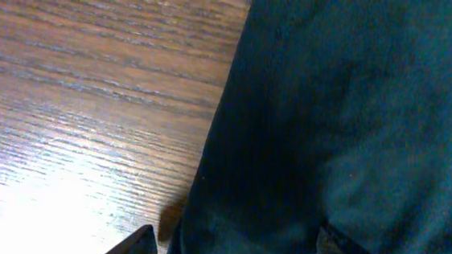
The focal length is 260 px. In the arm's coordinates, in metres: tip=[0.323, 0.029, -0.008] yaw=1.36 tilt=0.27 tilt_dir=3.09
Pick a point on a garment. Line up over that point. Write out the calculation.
Garment: pixel (349, 147)
Spot straight below the gripper: (235, 237)
Offset right in the picture ≈ 0.038 m
Offset up in the picture ≈ 0.035 m
Picture right, in the arm's axes = (cos(yaw), sin(yaw)) = (cos(1.36), sin(1.36)) = (0.209, 0.978)
Picture up, in the arm's axes = (-sin(yaw), cos(yaw)) = (-0.978, 0.209)
Move = offset right * picture right + offset up * picture up = 0.038 * (0.209, 0.978) + 0.035 * (-0.978, 0.209) = (-0.026, 0.044) m
Goal = tip + move = (0.323, 0.029) + (-0.026, 0.044) = (0.297, 0.073) m
Distance to move = sqrt((-0.026)^2 + 0.044^2) = 0.051 m
Lined up before the move (within 0.02 m)? 0.051 >= 0.02, so no
